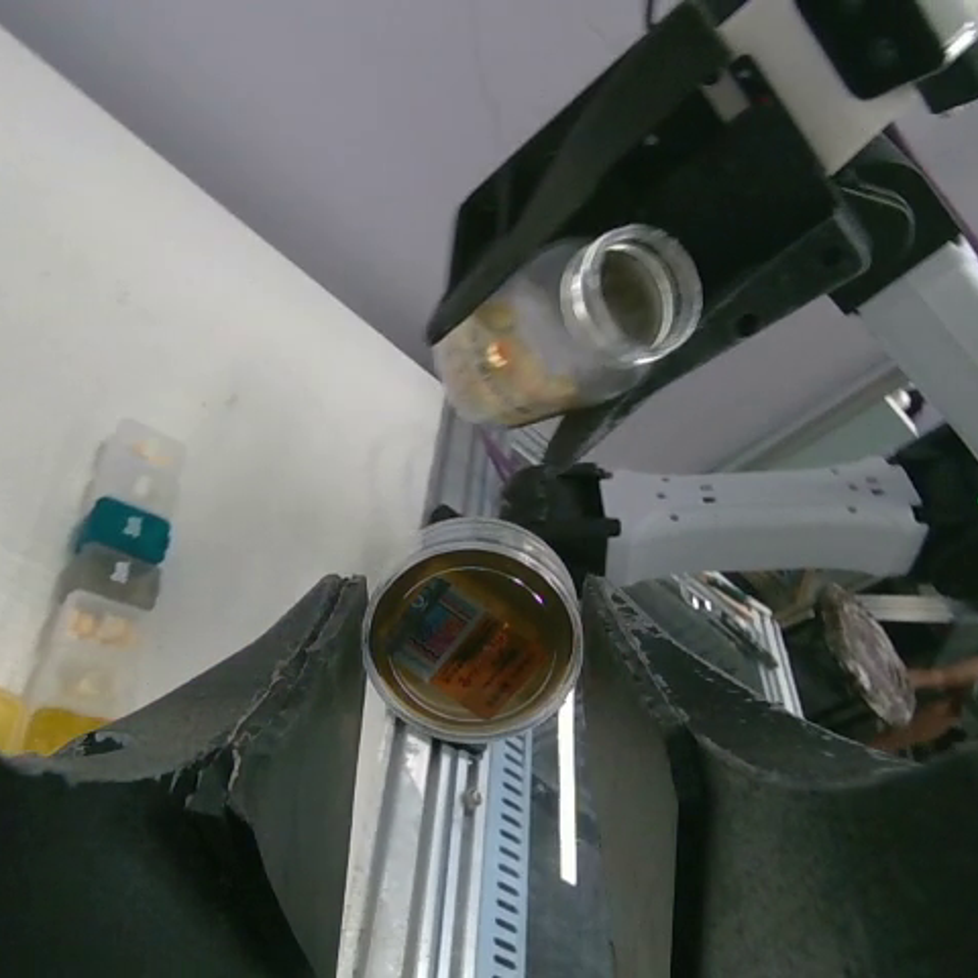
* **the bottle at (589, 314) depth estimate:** 0.209 metres.
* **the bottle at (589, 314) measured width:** 0.046 metres.
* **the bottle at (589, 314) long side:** 0.082 metres.
